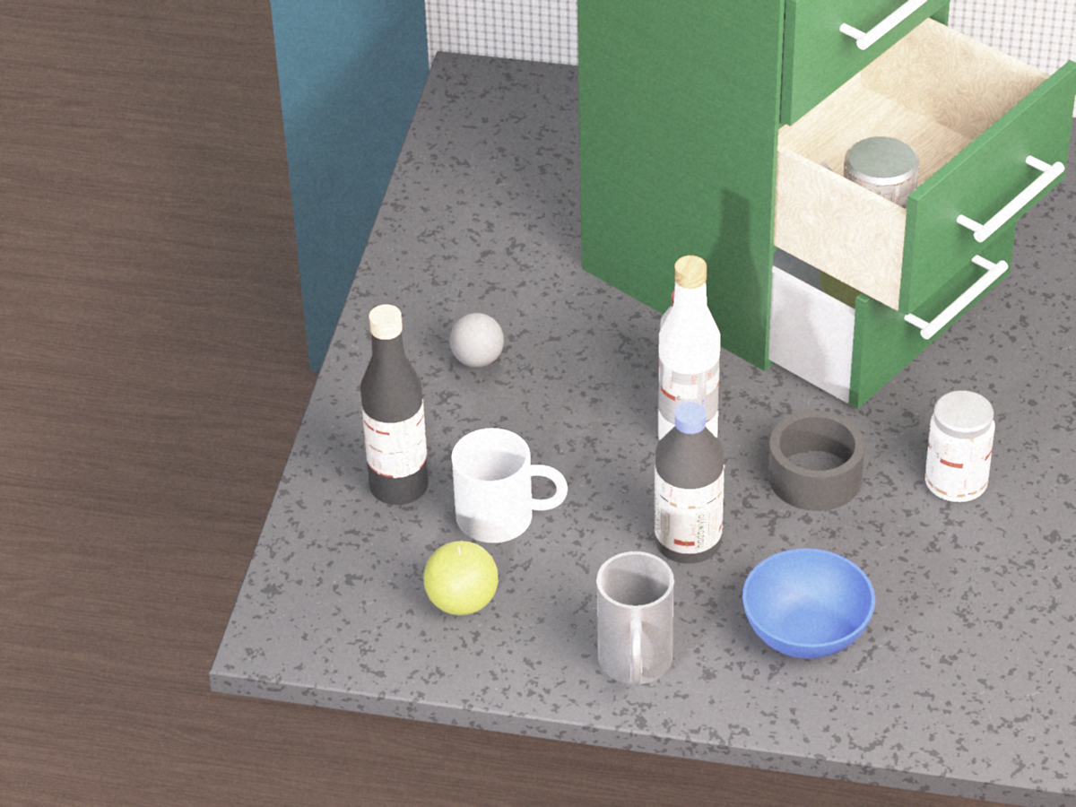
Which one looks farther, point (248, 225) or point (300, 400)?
point (248, 225)

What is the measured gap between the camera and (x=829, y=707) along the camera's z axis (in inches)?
107.25

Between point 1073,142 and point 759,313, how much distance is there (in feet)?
1.741

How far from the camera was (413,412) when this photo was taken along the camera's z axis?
2848 millimetres

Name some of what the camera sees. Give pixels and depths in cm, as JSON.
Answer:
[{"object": "ball", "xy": [476, 340], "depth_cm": 302.7}, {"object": "mug", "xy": [635, 617], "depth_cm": 268.3}]

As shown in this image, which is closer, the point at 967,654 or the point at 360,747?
the point at 967,654

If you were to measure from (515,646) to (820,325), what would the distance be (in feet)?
1.556

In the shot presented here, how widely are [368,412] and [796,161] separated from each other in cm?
48.6

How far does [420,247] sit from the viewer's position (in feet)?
10.522

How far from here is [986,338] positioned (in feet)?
10.106

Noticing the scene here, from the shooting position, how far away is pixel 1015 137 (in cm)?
286.3

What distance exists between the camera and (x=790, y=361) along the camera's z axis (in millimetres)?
3033

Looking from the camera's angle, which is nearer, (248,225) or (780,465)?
(780,465)

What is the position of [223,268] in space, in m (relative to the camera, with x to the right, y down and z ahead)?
(-0.480, -0.206, 4.444)

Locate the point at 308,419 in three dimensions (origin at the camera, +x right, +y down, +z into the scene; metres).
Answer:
(-0.238, 0.016, 3.017)

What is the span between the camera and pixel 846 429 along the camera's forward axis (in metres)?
2.924

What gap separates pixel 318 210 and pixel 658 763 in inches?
36.14

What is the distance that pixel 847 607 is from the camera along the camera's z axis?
2.794m
